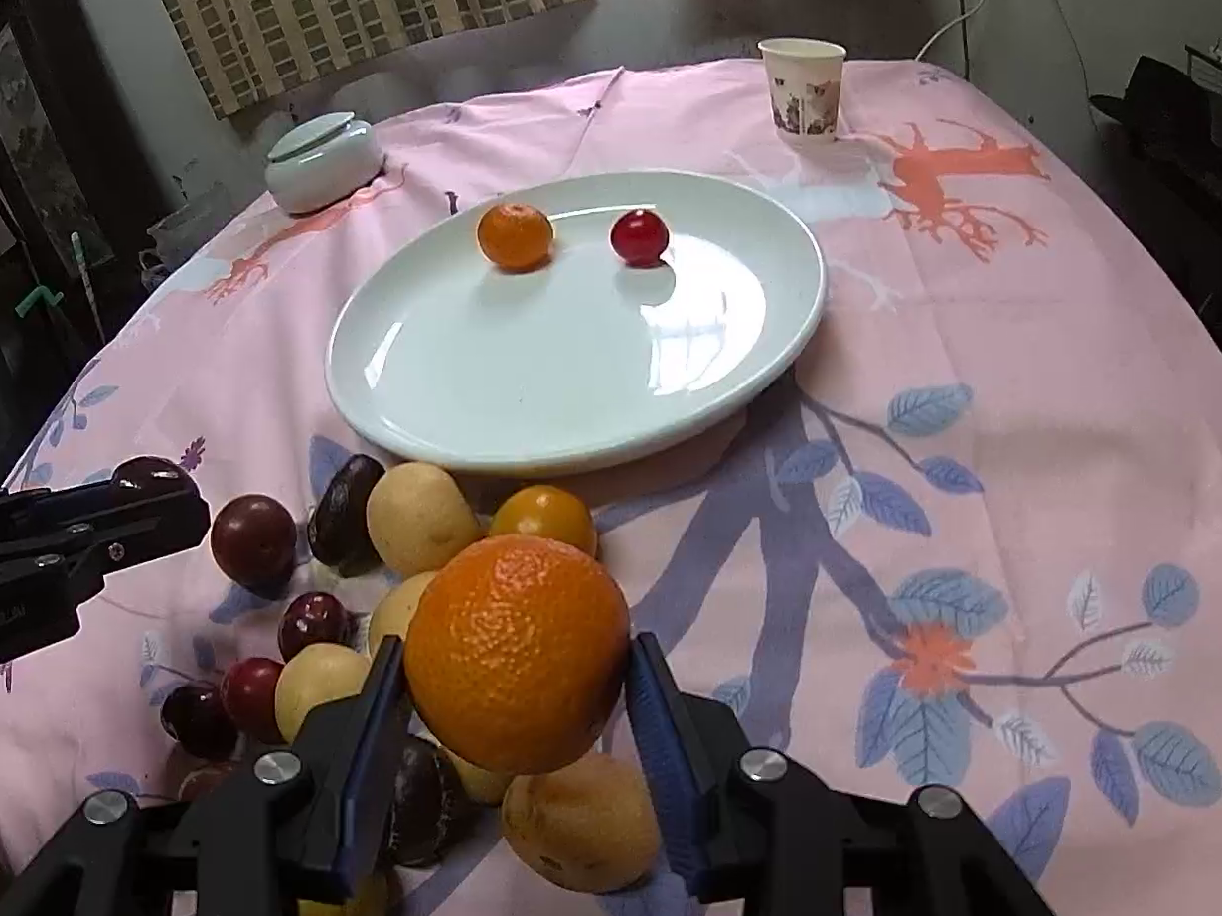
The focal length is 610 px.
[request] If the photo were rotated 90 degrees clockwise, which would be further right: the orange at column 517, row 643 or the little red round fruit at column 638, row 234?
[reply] the little red round fruit
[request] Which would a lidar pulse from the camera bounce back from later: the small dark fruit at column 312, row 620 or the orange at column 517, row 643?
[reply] the small dark fruit
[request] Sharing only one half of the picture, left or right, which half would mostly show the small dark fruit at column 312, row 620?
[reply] left
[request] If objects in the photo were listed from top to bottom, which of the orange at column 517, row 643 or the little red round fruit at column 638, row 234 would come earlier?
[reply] the little red round fruit
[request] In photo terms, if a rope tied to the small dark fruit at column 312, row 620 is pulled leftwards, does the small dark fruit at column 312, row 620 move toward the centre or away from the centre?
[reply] away from the centre
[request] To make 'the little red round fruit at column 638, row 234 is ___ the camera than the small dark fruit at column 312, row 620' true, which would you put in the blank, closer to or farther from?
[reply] farther from
